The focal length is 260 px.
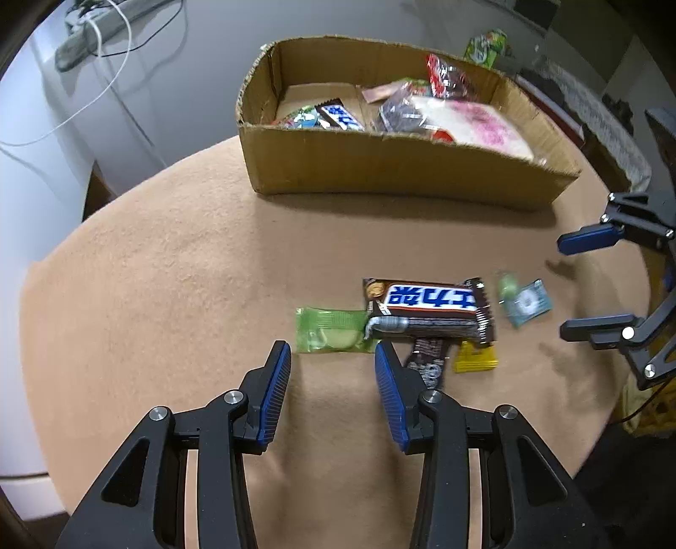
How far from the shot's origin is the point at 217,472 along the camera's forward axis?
0.045 meters

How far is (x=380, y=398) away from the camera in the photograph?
0.127 metres

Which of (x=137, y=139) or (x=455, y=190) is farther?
(x=137, y=139)

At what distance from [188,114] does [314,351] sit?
0.609 meters

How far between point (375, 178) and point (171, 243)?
14.2 cm

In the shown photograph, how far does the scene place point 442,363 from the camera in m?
0.128

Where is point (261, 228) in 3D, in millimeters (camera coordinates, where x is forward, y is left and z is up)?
(158, 46, 33)

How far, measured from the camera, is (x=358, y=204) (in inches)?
6.63

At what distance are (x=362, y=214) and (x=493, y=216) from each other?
110 millimetres

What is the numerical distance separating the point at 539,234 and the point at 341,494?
24.9 centimetres

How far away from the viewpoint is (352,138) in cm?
11.4

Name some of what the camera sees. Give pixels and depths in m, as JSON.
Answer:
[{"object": "small dark bar", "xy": [427, 365], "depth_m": 0.127}, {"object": "green packet", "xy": [330, 335], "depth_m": 0.136}, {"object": "teal packet", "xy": [527, 302], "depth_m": 0.147}, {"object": "yellow packet", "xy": [475, 359], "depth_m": 0.131}, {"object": "cardboard box", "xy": [402, 165], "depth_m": 0.134}]

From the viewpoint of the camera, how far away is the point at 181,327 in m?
0.133

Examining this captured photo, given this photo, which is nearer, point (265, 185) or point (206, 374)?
point (206, 374)

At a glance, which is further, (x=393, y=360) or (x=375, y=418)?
(x=375, y=418)

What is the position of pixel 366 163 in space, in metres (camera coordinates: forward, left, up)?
(0.134, -0.018, 0.066)

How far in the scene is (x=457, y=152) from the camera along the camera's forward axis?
0.383 feet

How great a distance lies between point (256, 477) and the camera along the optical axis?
107 millimetres
